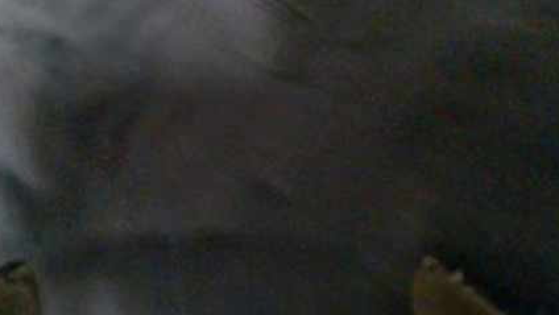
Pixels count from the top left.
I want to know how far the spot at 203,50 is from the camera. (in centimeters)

Roughly 10.9 cm

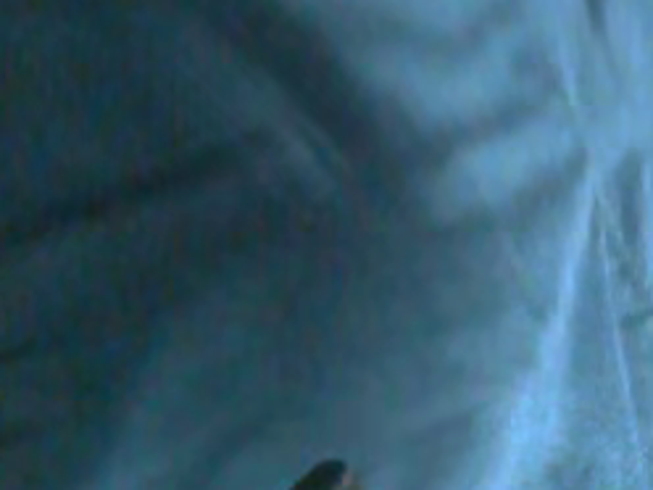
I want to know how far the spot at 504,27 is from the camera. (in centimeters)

Roughly 19.7 cm

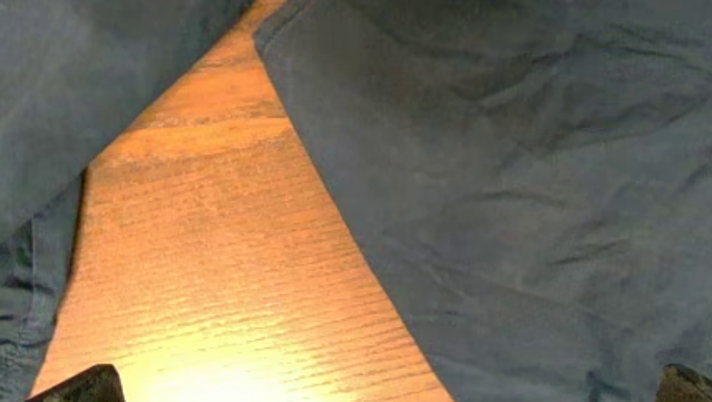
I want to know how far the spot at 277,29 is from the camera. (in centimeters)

Roughly 31.2 cm

